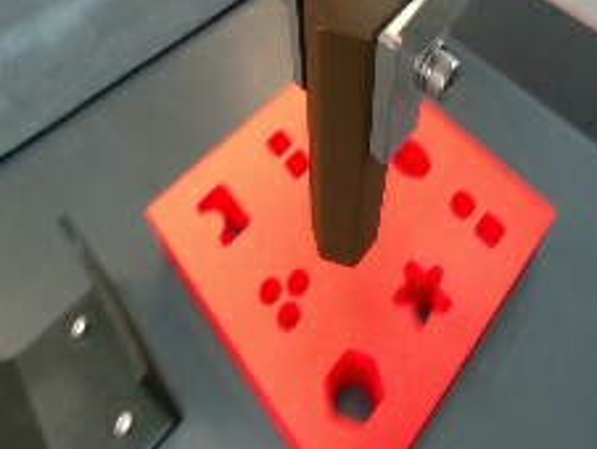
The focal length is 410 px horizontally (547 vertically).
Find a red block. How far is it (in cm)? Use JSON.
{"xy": [350, 365], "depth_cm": 28.3}
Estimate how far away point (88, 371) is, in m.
0.309
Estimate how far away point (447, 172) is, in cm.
33.9
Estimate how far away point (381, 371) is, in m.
0.265
